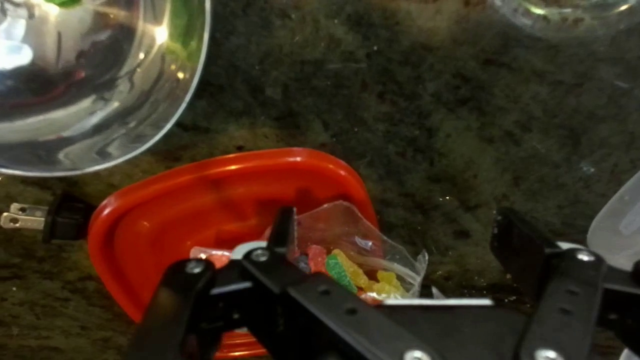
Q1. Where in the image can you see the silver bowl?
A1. (119,118)

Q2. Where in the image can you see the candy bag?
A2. (349,240)

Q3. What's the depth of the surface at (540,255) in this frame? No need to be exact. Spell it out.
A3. thirteen centimetres

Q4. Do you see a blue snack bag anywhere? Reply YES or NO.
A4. NO

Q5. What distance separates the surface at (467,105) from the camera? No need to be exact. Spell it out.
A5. eighteen centimetres

